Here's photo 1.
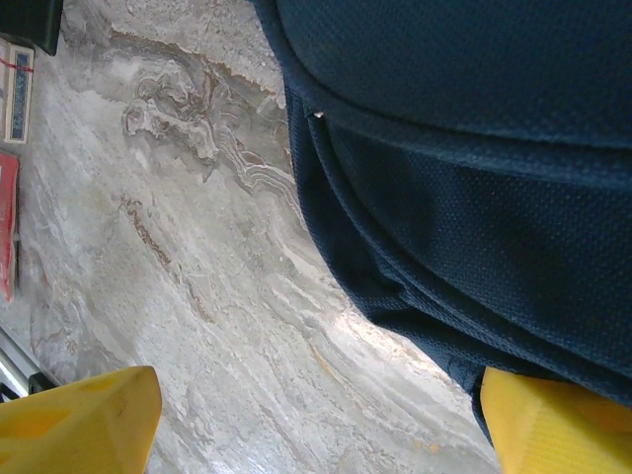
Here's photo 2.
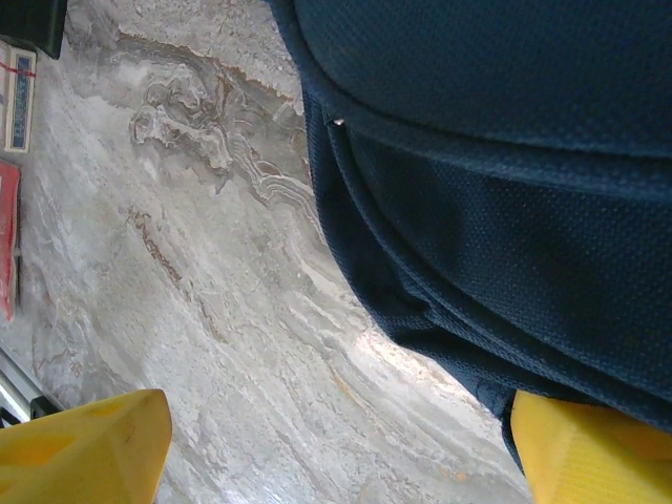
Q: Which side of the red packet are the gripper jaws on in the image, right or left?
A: right
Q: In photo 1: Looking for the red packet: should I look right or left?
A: left
